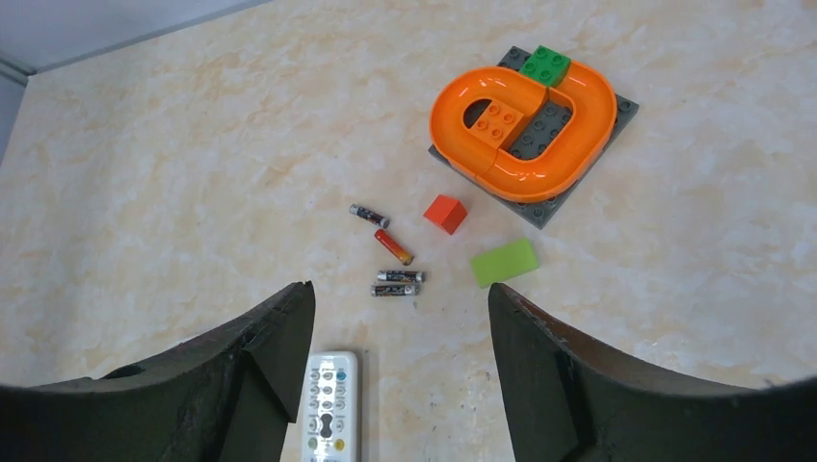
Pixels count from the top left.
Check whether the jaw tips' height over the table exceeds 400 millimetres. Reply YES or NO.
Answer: NO
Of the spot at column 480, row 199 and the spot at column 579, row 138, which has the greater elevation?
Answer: spot at column 579, row 138
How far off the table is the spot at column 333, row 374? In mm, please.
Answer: 22
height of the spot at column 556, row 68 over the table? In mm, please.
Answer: 31
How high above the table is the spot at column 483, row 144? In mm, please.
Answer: 28
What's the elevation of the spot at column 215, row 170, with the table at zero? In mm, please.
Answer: 0
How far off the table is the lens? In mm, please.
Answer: 347
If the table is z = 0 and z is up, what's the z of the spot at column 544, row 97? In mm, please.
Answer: 24
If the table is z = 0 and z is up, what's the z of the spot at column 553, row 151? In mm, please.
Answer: 25
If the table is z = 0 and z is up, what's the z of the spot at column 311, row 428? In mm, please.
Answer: 23
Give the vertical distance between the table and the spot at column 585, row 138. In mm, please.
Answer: 26
